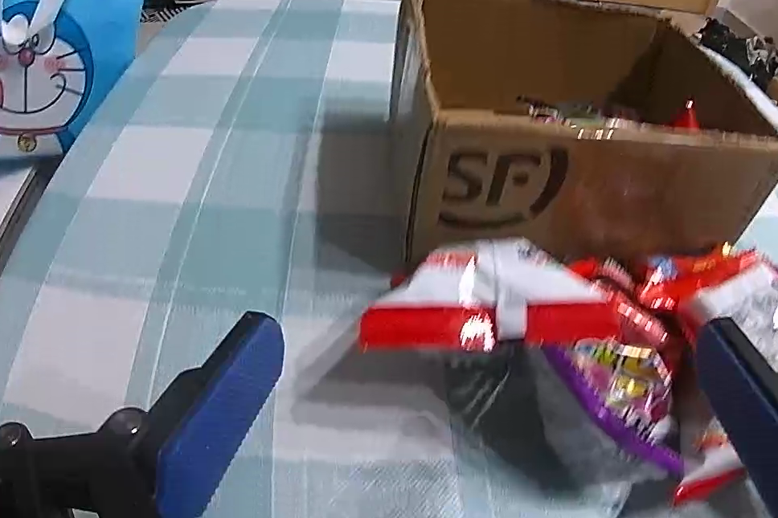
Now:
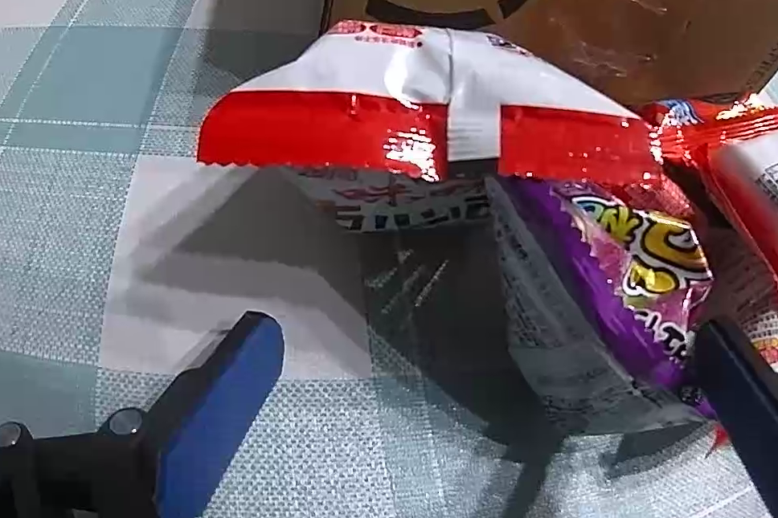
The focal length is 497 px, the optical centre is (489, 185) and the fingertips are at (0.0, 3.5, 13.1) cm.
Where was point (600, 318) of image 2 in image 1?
[592, 415]
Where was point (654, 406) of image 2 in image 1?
[636, 466]
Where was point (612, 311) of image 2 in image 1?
[597, 411]
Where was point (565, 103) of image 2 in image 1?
[566, 296]
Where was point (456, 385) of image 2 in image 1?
[510, 457]
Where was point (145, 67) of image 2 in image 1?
[271, 243]
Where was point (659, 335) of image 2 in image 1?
[629, 422]
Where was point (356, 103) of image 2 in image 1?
[445, 312]
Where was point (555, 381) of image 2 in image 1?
[574, 451]
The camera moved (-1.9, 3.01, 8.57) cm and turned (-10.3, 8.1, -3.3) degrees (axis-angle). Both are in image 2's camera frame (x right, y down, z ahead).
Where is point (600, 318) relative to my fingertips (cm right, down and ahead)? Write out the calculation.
In image 1: (592, 415)
Lens distortion: noticeable, but triangulation still works here
With the camera's turn undone = (592, 415) rotated by (10.3, -8.1, 3.3) degrees = (506, 314)
Parallax in x = 506 − 600 = -94 px
Pixels from centre = 506 − 489 = 17 px
Depth = (focal length × move right − pixels from centre × move ahead) / parallax = (497 × (-1.9) − 17 × 8.57) / (-94) = (-944.3 − 145.69) / (-94) = -1089.99 / (-94) = 11.6 cm
Right of the camera ≈ 2.7 cm
Down from the camera ≈ 3.3 cm
From the fingertips = (right, down, depth) − fingertips = (2.7, 3.3, 11.6) − (0.0, 3.5, 13.1) = (2.7, -0.2, -1.5) cm
Is that point where the fingertips would close? maybe
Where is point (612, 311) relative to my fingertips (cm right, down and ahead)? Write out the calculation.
In image 1: (597, 411)
Lens distortion: too large to triangulate
Depth by eye ≈ 11.1 cm
Right of the camera ≈ 2.9 cm
Down from the camera ≈ 2.9 cm
From the fingertips = (right, down, depth) − fingertips = (2.9, 2.9, 11.1) − (0.0, 3.5, 13.1) = (2.9, -0.6, -2.0) cm
Is that point where the fingertips would close? maybe
